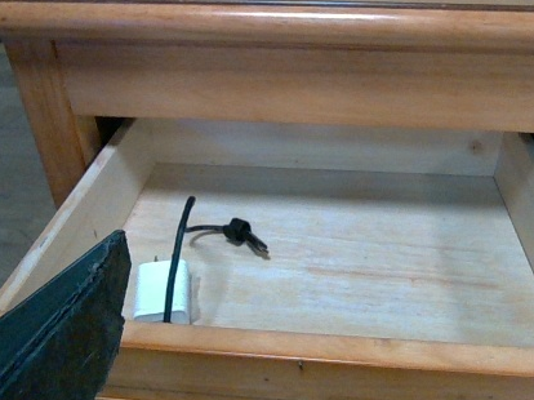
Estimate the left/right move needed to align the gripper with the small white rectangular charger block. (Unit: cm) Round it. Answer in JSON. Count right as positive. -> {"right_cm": -10}
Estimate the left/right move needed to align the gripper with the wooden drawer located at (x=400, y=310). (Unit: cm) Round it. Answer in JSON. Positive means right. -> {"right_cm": 7}
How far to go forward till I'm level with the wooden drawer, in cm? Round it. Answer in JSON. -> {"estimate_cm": 18}
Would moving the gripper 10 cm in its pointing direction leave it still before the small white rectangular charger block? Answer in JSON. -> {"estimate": true}
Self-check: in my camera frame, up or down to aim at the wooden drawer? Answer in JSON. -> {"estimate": "down"}
